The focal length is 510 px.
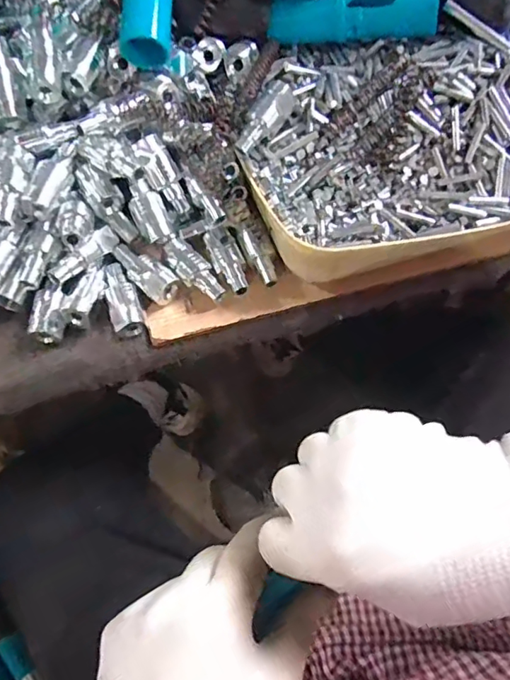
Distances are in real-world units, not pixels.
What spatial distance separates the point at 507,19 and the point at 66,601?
0.544 metres

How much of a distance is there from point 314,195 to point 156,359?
0.155m

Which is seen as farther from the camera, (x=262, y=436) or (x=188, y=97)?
(x=262, y=436)

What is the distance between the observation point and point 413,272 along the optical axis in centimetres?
37.7

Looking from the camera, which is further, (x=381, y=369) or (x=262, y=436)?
(x=262, y=436)

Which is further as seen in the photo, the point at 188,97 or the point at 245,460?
the point at 245,460

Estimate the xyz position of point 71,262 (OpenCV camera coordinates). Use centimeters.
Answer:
(-12.1, -5.1, 34.6)

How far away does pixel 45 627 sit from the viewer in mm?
411

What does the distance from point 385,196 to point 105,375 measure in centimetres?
22.4

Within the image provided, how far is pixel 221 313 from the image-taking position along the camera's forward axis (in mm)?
360

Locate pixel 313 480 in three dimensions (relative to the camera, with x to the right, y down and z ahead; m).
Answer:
(0.026, 0.062, 0.224)

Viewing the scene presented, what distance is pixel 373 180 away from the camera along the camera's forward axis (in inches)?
13.30

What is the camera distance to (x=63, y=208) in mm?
340

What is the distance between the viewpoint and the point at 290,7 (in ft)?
1.227

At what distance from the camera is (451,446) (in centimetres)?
22.4

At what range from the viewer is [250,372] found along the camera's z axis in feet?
3.088

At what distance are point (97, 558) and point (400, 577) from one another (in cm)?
32.9

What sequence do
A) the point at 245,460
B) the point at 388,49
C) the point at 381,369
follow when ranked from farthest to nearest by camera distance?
the point at 245,460 > the point at 381,369 > the point at 388,49

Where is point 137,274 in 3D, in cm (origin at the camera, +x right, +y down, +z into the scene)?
(-8.0, -4.5, 35.5)

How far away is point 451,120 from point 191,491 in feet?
2.409

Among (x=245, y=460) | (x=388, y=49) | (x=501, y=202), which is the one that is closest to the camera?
(x=501, y=202)

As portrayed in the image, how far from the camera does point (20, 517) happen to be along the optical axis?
47.7cm

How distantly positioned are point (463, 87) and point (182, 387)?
69.2cm
